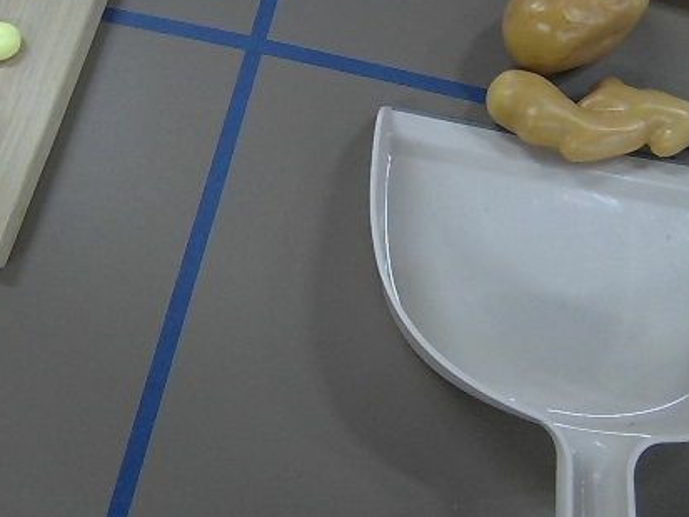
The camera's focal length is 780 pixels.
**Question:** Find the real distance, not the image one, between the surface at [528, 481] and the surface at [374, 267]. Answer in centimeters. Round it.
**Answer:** 13 centimeters.

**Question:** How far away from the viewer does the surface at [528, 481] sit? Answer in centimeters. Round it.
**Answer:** 40 centimeters.

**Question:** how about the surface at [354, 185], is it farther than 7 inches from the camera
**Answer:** Yes.

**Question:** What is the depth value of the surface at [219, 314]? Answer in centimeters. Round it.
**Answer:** 41 centimeters.

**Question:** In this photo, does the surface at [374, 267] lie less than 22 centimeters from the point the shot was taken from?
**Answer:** No.

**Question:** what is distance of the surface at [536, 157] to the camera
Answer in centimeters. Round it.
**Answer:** 44 centimeters.

